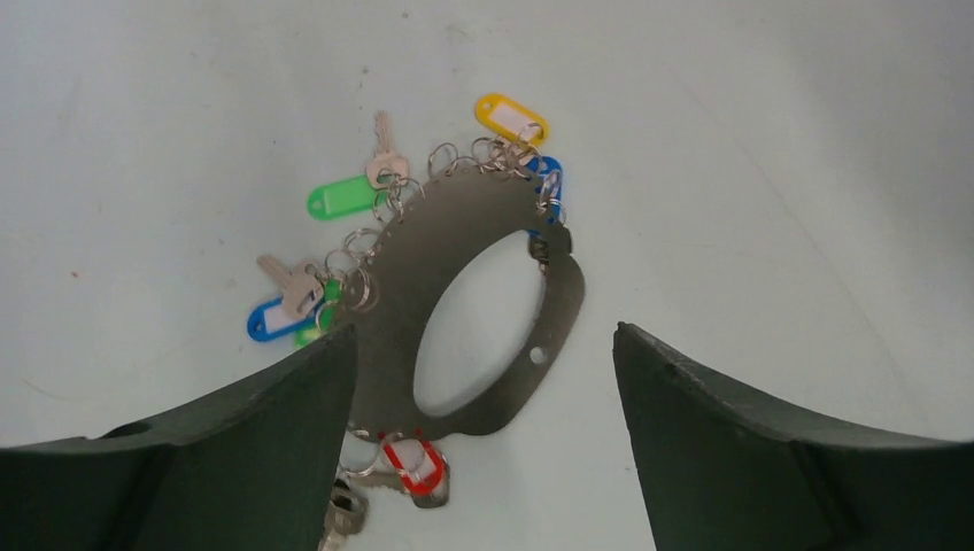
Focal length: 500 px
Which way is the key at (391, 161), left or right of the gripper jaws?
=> left
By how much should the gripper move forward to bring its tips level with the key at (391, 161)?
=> about 16.3 cm
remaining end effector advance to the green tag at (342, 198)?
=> about 14.4 cm
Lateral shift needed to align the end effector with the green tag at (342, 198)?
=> 8.6 cm to the left
